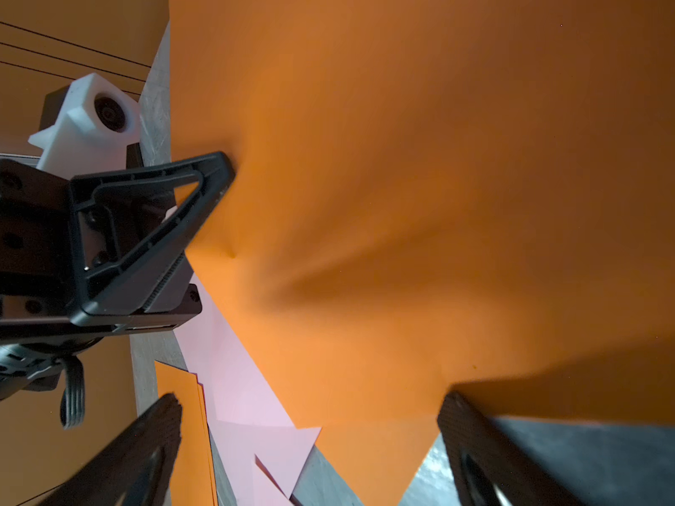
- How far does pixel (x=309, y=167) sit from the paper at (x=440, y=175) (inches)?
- 2.0 inches
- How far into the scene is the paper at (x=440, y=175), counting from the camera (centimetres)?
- 9.8 centimetres
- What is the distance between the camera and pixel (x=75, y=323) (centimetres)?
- 11.3 centimetres
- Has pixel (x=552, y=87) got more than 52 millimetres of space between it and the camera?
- Yes
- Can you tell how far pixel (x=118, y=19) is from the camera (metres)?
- 0.283 metres
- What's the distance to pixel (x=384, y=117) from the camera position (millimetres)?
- 103 millimetres
